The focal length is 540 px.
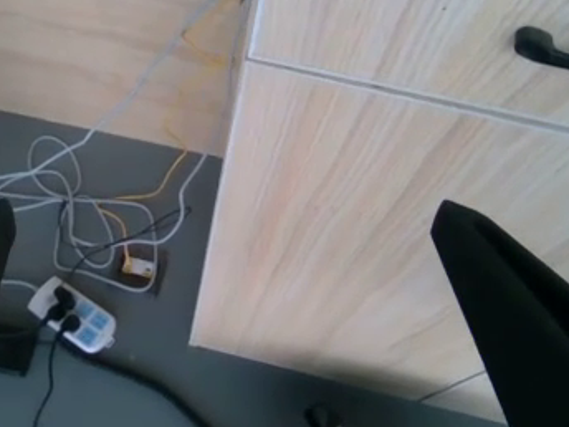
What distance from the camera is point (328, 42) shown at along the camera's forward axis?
1.249 feet

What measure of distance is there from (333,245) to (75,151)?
0.74 m

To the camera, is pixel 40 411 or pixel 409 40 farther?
pixel 40 411

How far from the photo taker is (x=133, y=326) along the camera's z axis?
0.99m

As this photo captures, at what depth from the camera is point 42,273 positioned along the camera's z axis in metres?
0.99

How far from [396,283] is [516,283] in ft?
1.82

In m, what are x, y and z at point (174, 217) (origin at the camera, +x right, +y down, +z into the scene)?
(-0.223, 0.008, 1.103)

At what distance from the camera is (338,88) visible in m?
0.41

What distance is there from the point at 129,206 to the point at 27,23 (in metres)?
0.39

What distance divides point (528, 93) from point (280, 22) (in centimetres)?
17.3

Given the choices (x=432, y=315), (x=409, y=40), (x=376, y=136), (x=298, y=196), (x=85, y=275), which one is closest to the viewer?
(x=409, y=40)

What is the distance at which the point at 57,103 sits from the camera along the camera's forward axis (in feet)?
3.61

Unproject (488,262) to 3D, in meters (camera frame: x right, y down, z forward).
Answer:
(0.040, 0.010, 0.117)

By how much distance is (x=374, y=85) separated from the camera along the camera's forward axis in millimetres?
409

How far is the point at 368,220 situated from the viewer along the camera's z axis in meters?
0.56

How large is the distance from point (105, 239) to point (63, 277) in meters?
0.11

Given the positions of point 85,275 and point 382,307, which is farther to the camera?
point 85,275

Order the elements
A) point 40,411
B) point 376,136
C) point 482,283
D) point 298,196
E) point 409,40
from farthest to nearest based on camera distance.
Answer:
point 40,411
point 298,196
point 376,136
point 409,40
point 482,283

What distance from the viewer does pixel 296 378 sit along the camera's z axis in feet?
3.32

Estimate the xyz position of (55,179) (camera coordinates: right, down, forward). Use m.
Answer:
(-0.471, -0.072, 1.084)

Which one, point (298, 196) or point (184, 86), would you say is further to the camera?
point (184, 86)

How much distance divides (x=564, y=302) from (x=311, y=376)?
3.129 ft

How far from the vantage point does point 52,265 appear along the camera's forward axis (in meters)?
1.00
